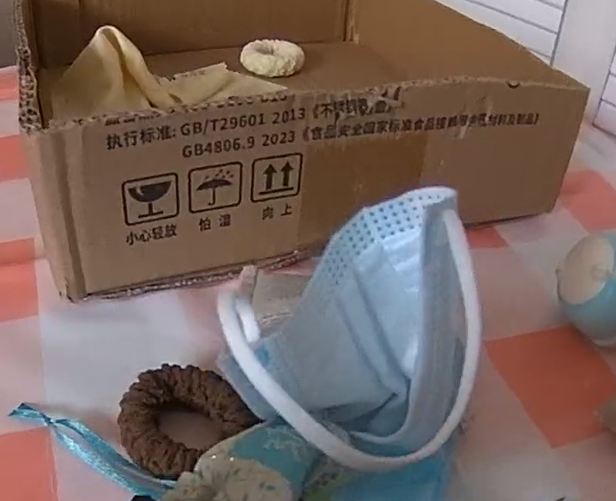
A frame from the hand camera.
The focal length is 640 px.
what depth is the small embroidered pouch at <239, 487> at
Report lengths in millimeters. Roughly is fine.
Answer: 125 millimetres
What distance is the blue plush toy at <612, 290> from the camera at in millimeters? Roughly is fine.
Answer: 235 millimetres
What is the depth value of the brown scrunchie at <179, 414> in millimeters? Roughly is fine.
Answer: 200 millimetres
In terms of depth, which comes first from the camera: the point at <304, 158> or the yellow cloth at <132, 75>?
Answer: The point at <304, 158>
Could you estimate how much farther the cream scrunchie at <269, 58> is from the camera than the point at <468, 86> in millimeters? Roughly is fine.
Answer: 148 millimetres
How far back from the lens is the point at <442, 468> in millimeters? Roughly is fine.
Answer: 187 millimetres
Quick one: the point at <139, 59> nearer the lens than the cardboard box at <312, 161>? Return a boolean.
Answer: False
how far apart the blue plush toy at <612, 290> and the point at <213, 232>
Report lengths in millimeters. Roughly is fine.
Answer: 160 millimetres
